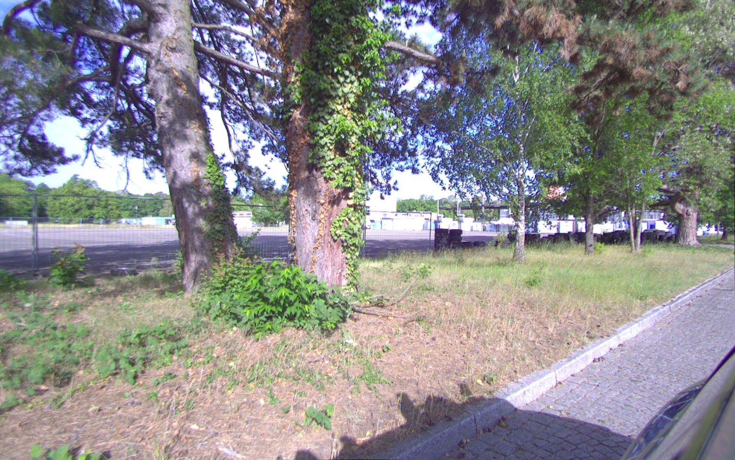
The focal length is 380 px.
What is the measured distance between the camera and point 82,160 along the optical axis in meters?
9.34

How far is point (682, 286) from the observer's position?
8.94m

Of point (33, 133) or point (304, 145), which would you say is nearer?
point (304, 145)

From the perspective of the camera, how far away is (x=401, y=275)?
27.9 feet

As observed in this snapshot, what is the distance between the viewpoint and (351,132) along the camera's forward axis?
4.49 metres

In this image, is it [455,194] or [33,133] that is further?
[455,194]

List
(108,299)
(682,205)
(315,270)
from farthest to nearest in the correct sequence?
1. (682,205)
2. (108,299)
3. (315,270)

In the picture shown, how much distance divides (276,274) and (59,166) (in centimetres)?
1023

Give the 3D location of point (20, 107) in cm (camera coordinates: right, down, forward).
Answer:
(-694, -230, 772)

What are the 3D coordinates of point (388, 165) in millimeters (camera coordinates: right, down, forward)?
(888, -2017, 13184)

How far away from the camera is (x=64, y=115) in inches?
328

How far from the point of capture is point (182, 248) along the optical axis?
18.7 ft

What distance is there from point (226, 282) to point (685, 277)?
11618 mm

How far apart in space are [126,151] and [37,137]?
2.08m

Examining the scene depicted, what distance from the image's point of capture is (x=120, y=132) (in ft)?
36.1

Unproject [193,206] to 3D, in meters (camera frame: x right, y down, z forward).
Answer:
(-2.49, -0.27, 5.57)

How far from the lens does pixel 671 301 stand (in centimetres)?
756

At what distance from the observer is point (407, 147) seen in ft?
37.8

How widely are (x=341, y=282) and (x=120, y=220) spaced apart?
7.48 metres

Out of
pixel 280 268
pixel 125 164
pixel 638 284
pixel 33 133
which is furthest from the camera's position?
pixel 125 164

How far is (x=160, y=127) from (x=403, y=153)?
317 inches

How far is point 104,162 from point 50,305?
17.5ft
